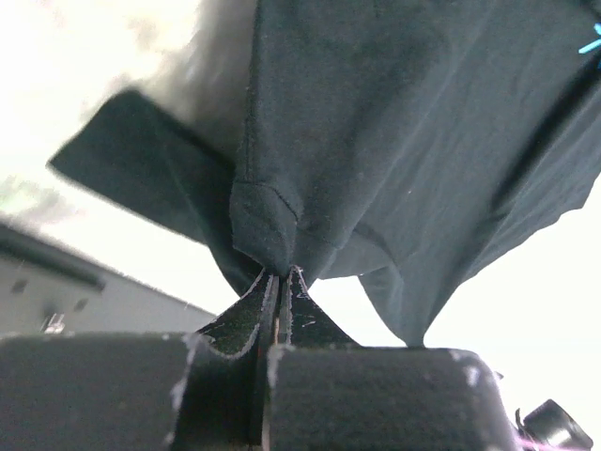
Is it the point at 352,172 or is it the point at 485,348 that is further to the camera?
the point at 485,348

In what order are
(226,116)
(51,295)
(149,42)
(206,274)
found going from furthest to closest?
(206,274)
(51,295)
(226,116)
(149,42)

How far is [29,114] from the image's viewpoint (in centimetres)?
15.4

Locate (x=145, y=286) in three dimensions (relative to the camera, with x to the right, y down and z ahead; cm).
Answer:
(-11.2, 4.2, 26.6)

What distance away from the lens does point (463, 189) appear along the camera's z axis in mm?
358

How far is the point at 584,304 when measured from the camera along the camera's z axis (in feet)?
2.755

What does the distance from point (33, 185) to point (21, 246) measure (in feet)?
0.137

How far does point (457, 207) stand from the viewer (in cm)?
37.4

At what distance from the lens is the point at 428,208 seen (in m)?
0.347

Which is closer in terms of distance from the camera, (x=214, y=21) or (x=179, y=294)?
(x=214, y=21)

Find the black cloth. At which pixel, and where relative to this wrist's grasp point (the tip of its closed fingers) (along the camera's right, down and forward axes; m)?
(376, 123), offset (0.052, -0.080, 0.069)

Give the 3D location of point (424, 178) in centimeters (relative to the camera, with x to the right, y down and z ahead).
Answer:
(10.8, -4.2, 31.4)

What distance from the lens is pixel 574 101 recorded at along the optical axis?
0.326 metres

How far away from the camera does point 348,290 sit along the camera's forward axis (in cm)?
41.8

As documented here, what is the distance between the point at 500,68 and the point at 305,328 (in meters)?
0.282

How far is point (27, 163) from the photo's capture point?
16.7cm

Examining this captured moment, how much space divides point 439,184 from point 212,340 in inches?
11.90

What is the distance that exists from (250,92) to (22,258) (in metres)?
0.151
